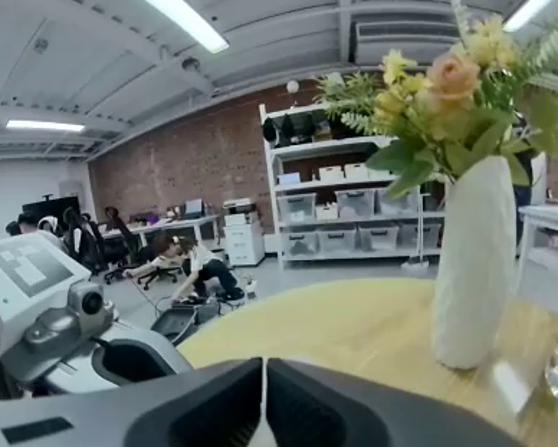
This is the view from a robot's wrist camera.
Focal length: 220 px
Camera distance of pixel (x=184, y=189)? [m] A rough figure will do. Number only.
3.66
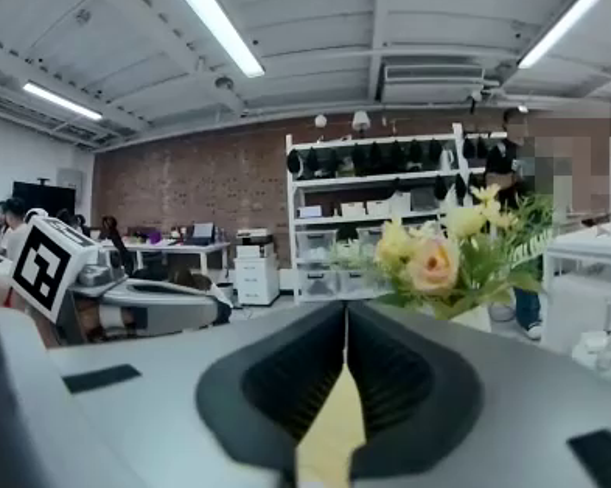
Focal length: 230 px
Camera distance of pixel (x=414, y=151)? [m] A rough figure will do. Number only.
2.20
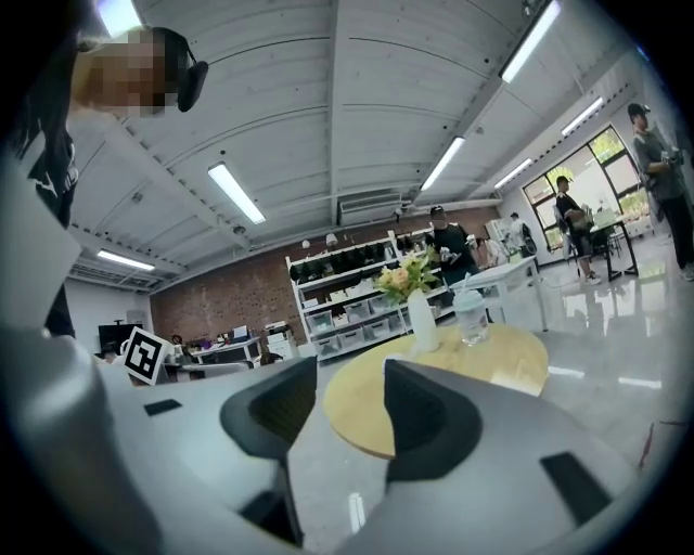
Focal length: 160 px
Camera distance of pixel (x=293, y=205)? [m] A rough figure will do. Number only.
2.51
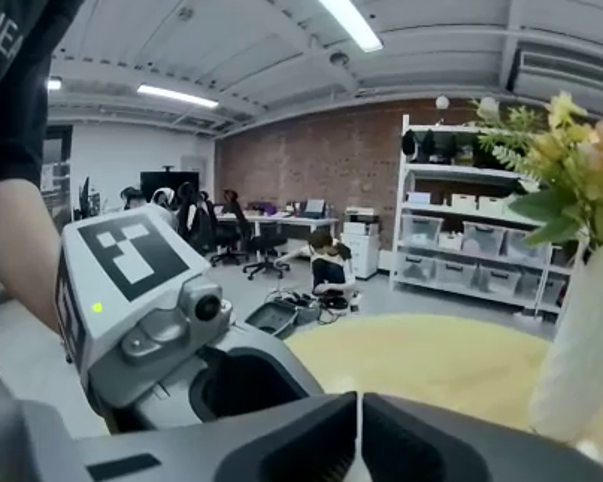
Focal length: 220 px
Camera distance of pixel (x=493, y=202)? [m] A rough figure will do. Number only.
1.73
